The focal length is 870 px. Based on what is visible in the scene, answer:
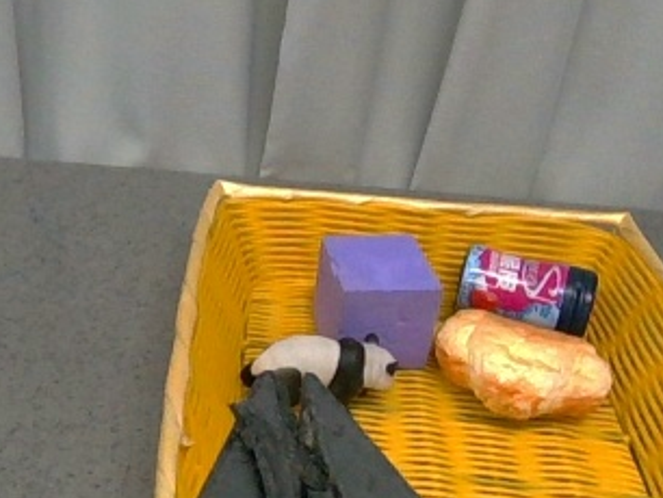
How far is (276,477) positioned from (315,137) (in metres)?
0.628

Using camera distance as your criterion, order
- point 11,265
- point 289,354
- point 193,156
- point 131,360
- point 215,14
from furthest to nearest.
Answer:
point 193,156, point 215,14, point 11,265, point 131,360, point 289,354

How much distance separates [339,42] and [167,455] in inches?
15.08

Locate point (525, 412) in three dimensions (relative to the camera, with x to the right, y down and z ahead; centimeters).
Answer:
(10.2, 8.8, 48.4)

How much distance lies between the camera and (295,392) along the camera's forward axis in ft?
0.312

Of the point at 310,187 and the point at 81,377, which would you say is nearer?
the point at 81,377

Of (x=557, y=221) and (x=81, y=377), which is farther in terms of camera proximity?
(x=557, y=221)

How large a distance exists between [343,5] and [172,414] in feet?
1.188

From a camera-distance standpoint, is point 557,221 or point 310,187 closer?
point 557,221

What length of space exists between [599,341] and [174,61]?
360 millimetres

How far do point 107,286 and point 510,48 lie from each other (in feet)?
1.132

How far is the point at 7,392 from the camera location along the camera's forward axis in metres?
0.472

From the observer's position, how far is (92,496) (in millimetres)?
422

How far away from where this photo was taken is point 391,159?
2.390 feet

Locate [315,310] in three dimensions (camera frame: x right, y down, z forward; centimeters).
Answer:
(-1.1, 3.9, 54.7)

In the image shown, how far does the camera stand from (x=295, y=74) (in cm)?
65.6

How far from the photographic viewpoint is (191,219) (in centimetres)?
65.0

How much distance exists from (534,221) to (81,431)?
1.075 ft

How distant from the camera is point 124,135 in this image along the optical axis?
2.275 ft

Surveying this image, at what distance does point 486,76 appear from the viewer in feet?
2.231

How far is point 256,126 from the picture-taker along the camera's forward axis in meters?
0.702

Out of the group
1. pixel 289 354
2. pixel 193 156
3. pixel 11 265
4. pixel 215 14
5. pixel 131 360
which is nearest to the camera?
pixel 289 354

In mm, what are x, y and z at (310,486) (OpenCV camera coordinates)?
(-2, 22, 82)
